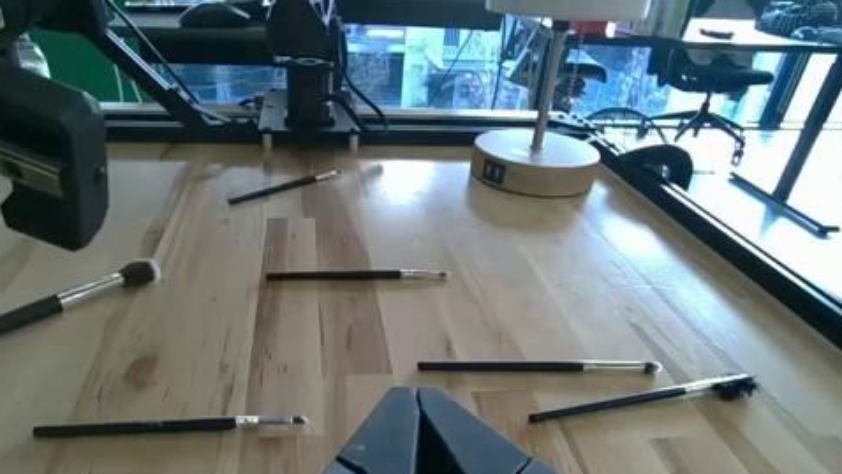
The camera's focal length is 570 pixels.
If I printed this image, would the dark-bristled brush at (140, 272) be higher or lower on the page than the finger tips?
Higher.
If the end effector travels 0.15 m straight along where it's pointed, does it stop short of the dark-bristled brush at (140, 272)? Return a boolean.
True
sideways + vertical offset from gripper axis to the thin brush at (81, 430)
0.162 m left, 0.109 m down.
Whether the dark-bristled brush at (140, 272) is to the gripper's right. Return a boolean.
False
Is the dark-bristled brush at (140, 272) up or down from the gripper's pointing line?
Down.
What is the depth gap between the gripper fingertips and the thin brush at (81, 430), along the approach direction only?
Approx. 0.162 m.
